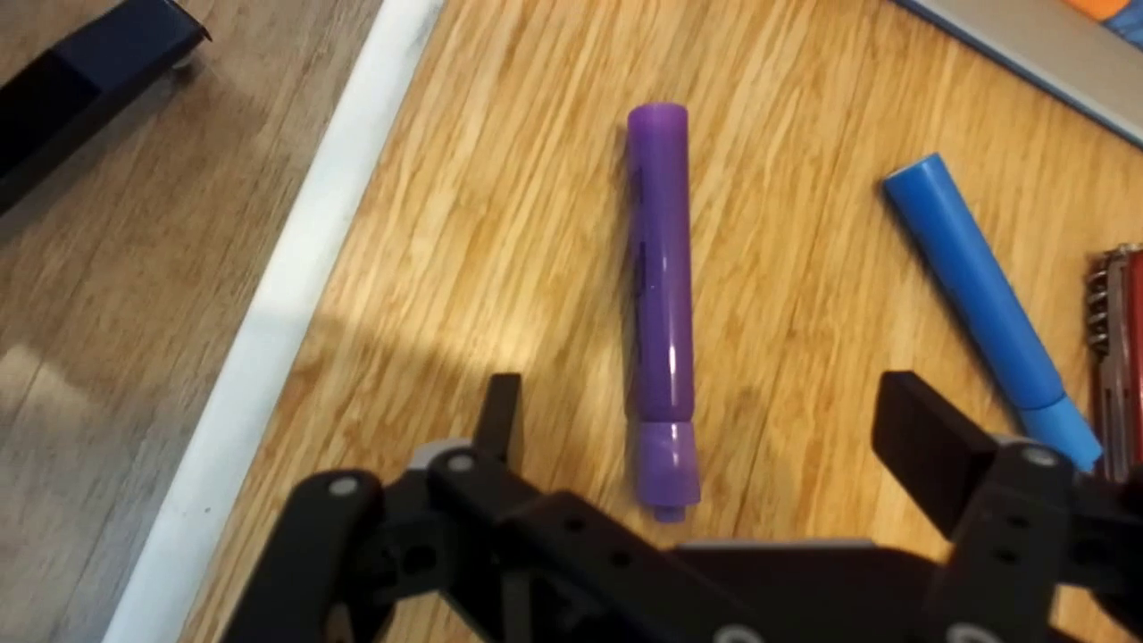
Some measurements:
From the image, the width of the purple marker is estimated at 16 millimeters.
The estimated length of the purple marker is 121 millimeters.
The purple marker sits 188 millimeters from the camera.
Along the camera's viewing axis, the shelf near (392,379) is 183 millimeters out.
